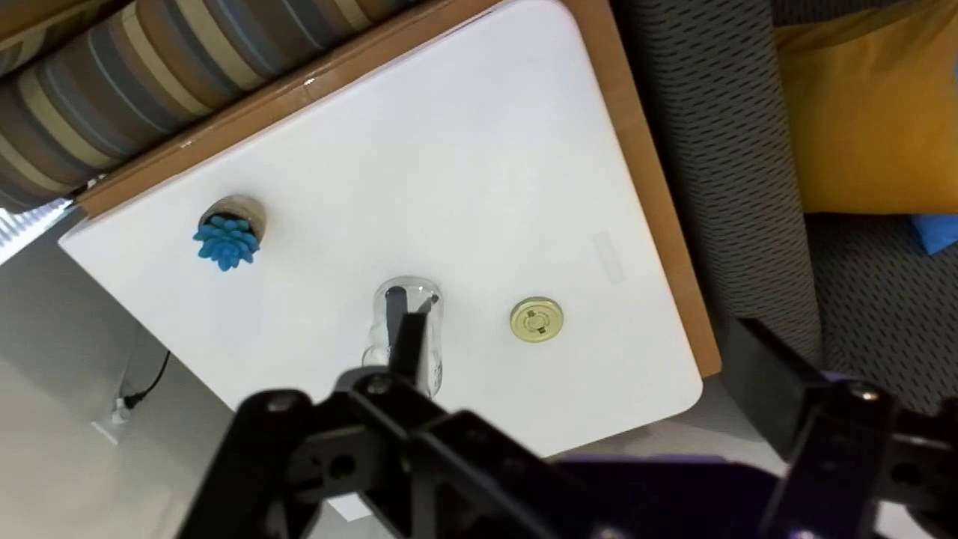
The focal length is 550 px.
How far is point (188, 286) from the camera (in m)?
0.653
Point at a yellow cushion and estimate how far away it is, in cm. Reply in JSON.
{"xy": [866, 62], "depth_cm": 63.5}
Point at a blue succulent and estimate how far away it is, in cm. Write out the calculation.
Position in the image: (230, 244)
Endpoints: (199, 249), (252, 232)
Size in pixels = √((252 - 199)² + (249 - 232)²) = 56 px
Actual size ≈ 5.1 cm
Distance from the camera = focal length · actual size / size in pixels = 550 · 5.1 / 56 = 50.1 cm
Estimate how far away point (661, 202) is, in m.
0.654
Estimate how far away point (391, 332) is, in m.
0.587
